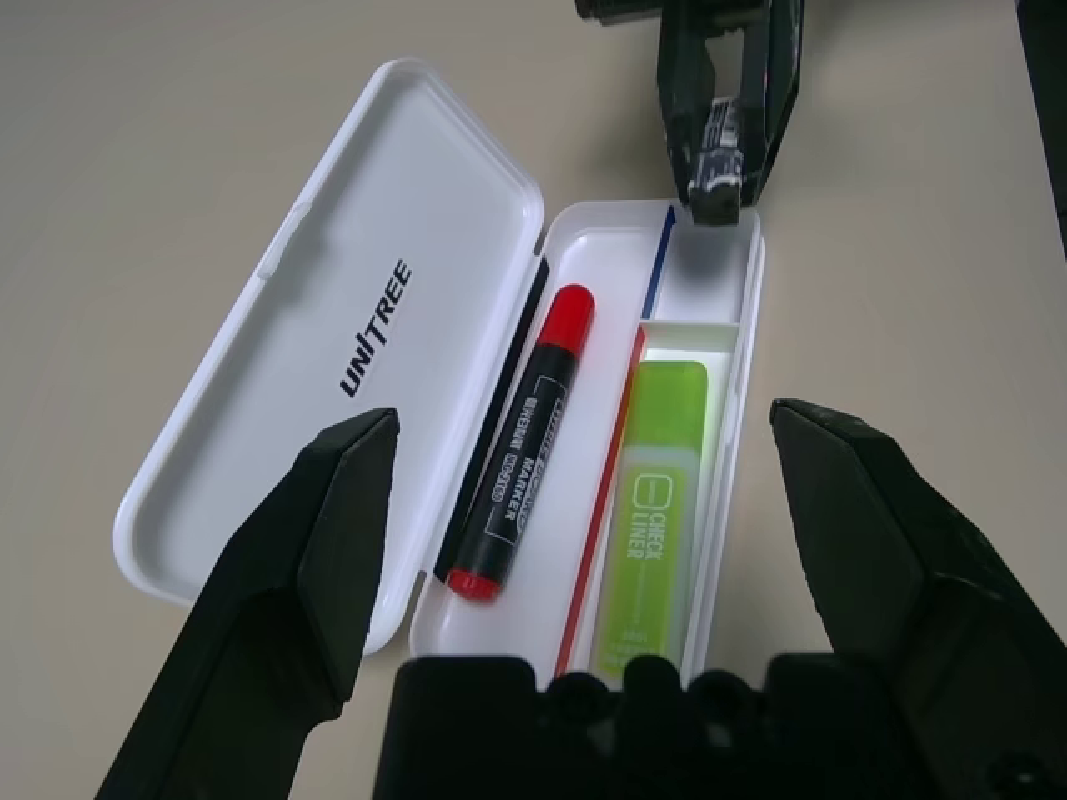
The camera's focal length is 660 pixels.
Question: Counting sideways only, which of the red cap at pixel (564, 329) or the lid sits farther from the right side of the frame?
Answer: the lid

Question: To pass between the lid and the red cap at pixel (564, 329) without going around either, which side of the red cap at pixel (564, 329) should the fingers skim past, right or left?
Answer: left

